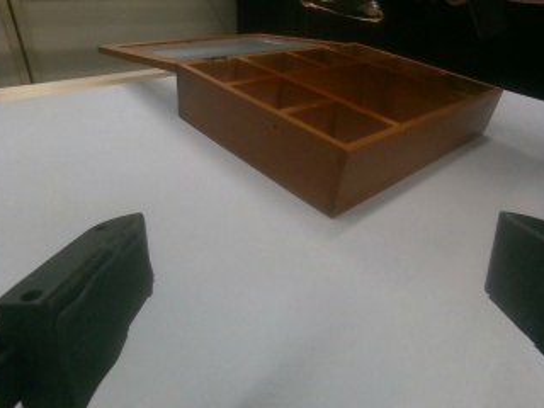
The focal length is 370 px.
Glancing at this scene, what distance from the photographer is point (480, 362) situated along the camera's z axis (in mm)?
164

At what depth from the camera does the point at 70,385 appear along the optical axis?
0.062m

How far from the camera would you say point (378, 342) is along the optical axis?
16.9cm

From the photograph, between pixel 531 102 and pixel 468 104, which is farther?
pixel 531 102

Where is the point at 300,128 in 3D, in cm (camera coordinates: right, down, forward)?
(1.8, -4.9, 23.7)

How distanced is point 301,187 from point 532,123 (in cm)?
36.9

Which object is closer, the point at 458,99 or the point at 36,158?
the point at 36,158

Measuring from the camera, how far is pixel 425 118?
272 mm

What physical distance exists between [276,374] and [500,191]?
24.9cm

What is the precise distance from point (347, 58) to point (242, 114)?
0.209m

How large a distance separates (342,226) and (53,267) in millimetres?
191

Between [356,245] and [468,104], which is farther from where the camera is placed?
[468,104]

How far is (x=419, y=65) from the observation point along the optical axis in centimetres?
40.8

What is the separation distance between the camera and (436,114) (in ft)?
0.925

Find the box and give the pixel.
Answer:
[330, 128]

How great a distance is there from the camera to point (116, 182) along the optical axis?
10.02 inches

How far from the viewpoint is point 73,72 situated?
1220 millimetres

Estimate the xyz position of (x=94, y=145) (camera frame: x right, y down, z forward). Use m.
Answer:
(-0.141, -0.047, 0.294)
